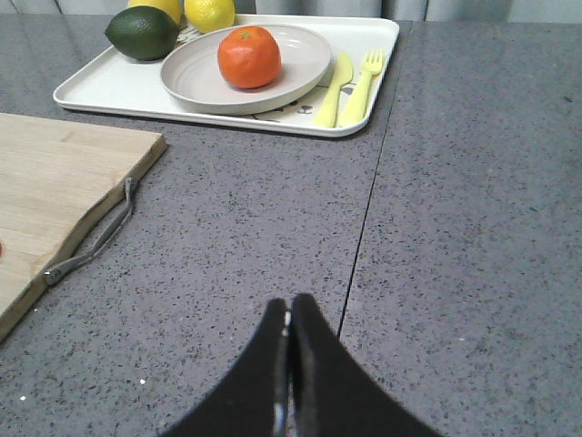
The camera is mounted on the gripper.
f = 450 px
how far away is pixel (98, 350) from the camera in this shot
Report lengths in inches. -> 11.6 in
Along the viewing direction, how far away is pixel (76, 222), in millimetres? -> 364 mm
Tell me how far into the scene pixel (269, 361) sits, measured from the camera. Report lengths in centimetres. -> 8.2 cm
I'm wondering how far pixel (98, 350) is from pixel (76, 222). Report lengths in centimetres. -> 11.5 cm
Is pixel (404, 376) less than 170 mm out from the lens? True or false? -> False
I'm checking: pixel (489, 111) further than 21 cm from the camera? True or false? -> True
